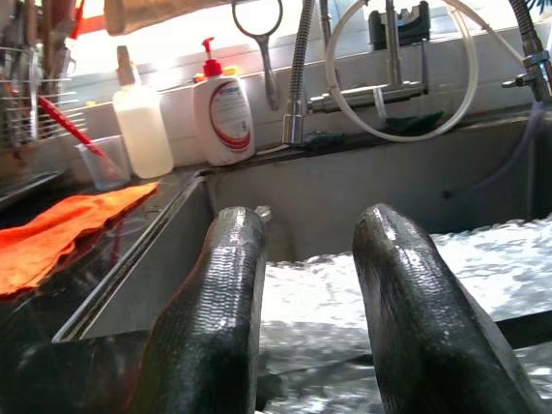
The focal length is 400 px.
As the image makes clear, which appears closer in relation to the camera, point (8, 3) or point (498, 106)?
point (8, 3)

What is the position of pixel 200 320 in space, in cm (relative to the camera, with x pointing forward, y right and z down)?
(6.0, -1.2, 1.8)

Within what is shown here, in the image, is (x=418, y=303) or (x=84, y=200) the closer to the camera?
(x=418, y=303)

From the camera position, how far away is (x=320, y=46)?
23.06 inches

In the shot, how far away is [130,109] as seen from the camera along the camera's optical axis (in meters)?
0.591

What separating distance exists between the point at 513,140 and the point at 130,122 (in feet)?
1.925

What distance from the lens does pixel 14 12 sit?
1.643ft

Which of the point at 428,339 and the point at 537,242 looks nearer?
the point at 428,339

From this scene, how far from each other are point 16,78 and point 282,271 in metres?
0.490

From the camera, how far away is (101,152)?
58.6 centimetres

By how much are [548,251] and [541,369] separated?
0.197 feet

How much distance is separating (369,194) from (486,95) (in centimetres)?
24.6

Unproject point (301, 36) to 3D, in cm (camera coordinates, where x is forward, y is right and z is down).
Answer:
(43.8, 2.9, -19.5)

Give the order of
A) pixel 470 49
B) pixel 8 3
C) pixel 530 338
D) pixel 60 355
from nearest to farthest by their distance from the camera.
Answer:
pixel 530 338 < pixel 60 355 < pixel 8 3 < pixel 470 49

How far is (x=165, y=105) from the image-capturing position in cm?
63.3

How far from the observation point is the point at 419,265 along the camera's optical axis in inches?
2.71

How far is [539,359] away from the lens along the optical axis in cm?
12.7

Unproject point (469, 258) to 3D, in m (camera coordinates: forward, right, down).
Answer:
(0.173, 0.087, 0.023)

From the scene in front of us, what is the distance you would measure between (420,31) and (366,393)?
1.982 feet

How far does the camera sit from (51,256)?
0.346 metres

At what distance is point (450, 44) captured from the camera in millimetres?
587

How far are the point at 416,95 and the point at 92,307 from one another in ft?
1.695

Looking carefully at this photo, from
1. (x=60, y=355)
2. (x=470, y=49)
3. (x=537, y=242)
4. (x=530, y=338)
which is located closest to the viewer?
(x=530, y=338)
